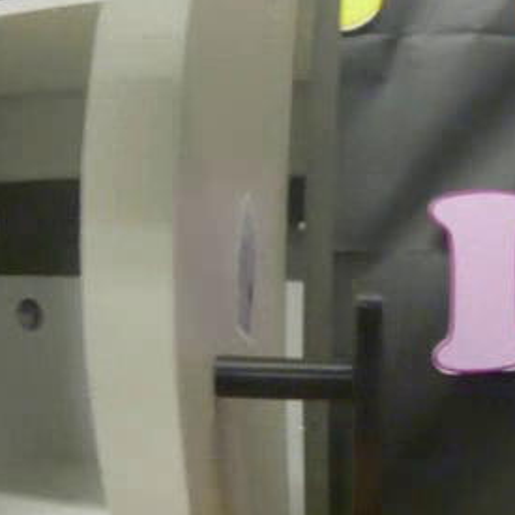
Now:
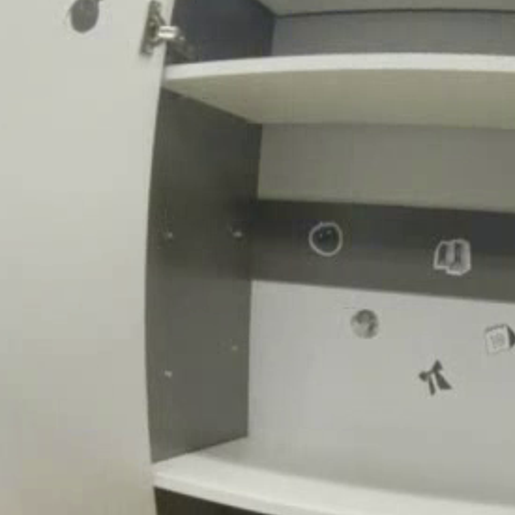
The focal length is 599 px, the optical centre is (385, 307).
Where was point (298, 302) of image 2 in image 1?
out of view
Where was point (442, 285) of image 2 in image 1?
hidden
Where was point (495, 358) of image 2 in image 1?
hidden
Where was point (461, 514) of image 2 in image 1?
out of view
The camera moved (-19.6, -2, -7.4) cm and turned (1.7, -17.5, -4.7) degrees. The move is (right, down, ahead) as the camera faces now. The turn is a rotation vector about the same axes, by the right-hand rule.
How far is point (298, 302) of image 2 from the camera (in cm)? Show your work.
Same point in image 1: out of view, so can't triangulate
Depth by eye ~ 82.0 cm
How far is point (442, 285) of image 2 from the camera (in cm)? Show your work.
Same point in image 1: hidden, so can't triangulate
Depth by eye ~ 78.9 cm
